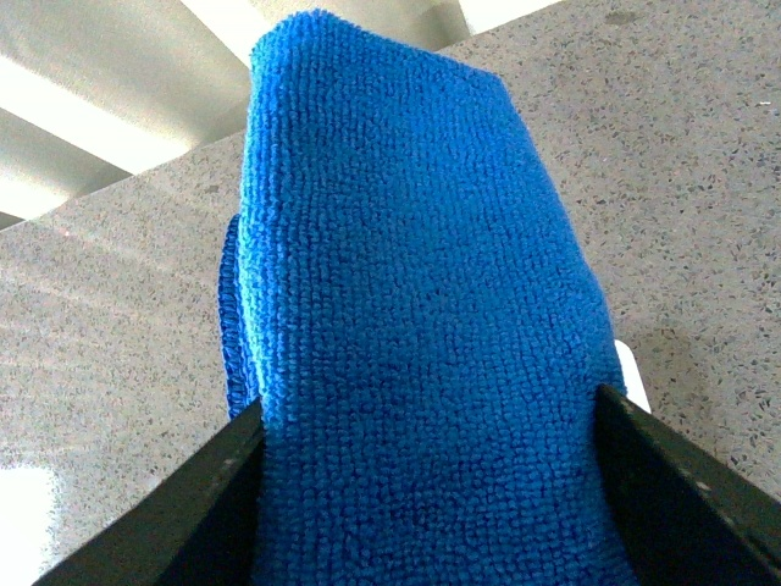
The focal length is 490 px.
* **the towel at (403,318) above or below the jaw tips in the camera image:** above
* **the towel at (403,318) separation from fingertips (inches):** 0.9
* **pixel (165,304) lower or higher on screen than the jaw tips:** higher
